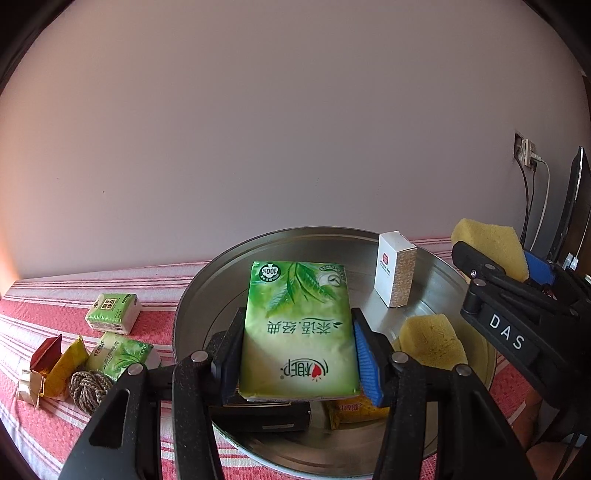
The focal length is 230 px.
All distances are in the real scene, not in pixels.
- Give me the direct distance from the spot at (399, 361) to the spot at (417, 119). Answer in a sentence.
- A string stretched from the spot at (399, 361) to the spot at (417, 119) would measure 359 millimetres.
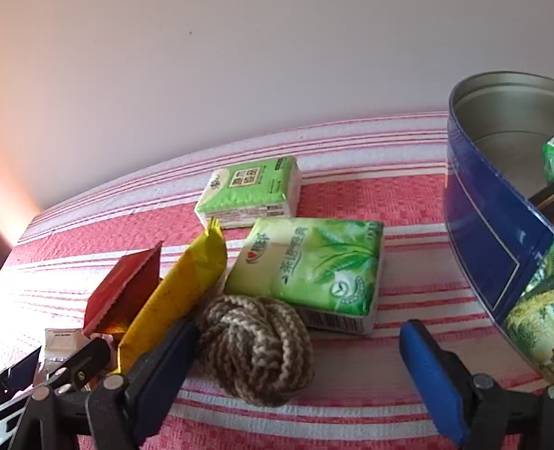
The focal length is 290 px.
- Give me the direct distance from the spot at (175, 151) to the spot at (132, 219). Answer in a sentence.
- A string stretched from the spot at (175, 151) to the spot at (132, 219) would measure 116 millimetres.
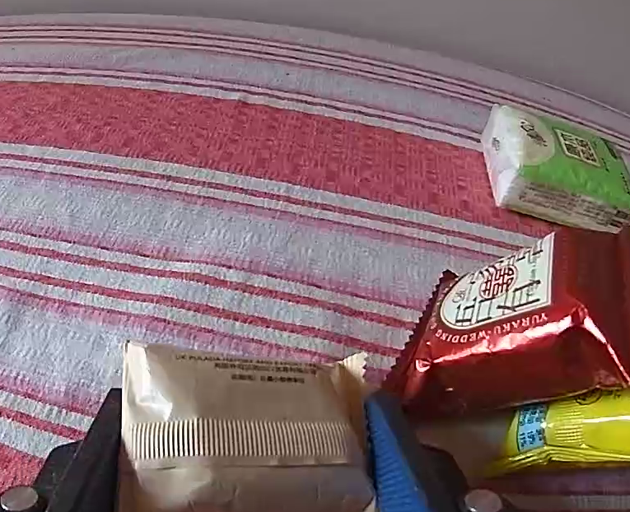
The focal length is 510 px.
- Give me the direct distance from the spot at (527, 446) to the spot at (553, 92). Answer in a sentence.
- A string stretched from the spot at (527, 446) to the spot at (553, 92) would measure 270 millimetres.
